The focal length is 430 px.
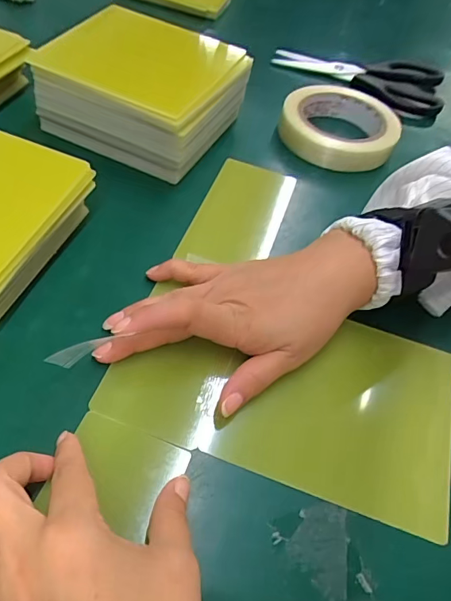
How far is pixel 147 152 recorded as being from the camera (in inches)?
14.94

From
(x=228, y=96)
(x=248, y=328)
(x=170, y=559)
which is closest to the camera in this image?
(x=170, y=559)

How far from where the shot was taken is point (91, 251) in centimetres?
32.4

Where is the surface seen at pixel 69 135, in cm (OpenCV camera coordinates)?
(-14.2, -14.2, 40.5)

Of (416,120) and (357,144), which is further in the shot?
(416,120)

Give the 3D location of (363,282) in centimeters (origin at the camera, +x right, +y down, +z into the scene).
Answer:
(8.1, -0.7, 28.2)

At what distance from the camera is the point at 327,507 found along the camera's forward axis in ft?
0.752

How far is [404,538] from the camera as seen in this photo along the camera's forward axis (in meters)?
0.226

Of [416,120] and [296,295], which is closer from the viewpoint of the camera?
[296,295]

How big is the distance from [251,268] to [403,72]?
404 mm

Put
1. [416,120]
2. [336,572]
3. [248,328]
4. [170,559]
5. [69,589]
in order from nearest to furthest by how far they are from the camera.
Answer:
[69,589], [170,559], [336,572], [248,328], [416,120]

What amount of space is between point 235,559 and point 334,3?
0.762m

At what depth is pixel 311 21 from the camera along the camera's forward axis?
2.268ft

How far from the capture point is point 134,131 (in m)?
0.371

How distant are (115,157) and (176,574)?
0.345 metres

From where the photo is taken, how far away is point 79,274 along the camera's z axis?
307 mm

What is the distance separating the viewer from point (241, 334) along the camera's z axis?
26.3cm

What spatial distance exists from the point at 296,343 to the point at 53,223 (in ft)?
0.578

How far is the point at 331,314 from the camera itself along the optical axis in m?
0.278

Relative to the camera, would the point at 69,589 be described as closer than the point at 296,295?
Yes

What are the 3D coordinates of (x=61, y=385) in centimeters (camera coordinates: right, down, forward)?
(-10.0, 5.2, 24.5)

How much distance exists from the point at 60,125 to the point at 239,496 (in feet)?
1.139

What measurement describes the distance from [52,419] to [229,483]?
108 mm
